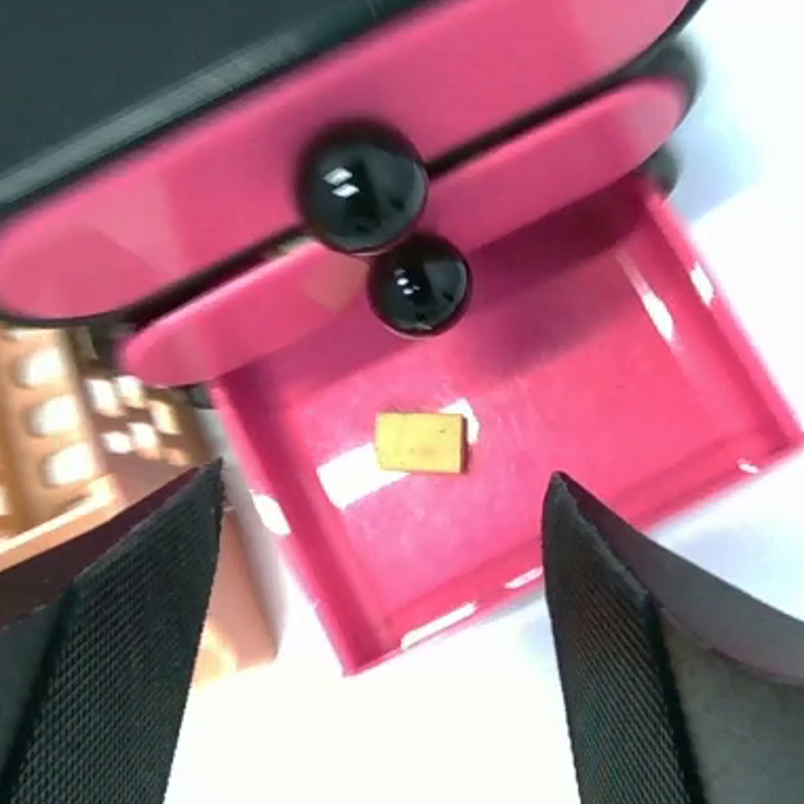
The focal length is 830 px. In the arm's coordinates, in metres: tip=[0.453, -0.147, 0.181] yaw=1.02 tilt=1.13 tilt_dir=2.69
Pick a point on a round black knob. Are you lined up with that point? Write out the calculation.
Round black knob: at (420, 279)
Going straight down, the gripper lands at: (490, 538)
Gap right in the picture ~ -0.007 m
Gap up in the picture ~ 0.065 m
Picture right, in the arm's axes = (cos(yaw), sin(yaw)) = (cos(1.02), sin(1.02)) = (0.523, 0.852)
Picture up, in the arm's axes = (-sin(yaw), cos(yaw)) = (-0.852, 0.523)
Move = gap right * picture right + gap up * picture up = -0.007 * (0.523, 0.852) + 0.065 * (-0.852, 0.523) = (-0.059, 0.028) m
Target = tip + move = (0.453, -0.147) + (-0.059, 0.028) = (0.394, -0.119) m
Length of the move = sqrt((-0.059)**2 + 0.028**2) = 0.065 m
Lined up (within 0.02 m)? 0.065 >= 0.02, so no
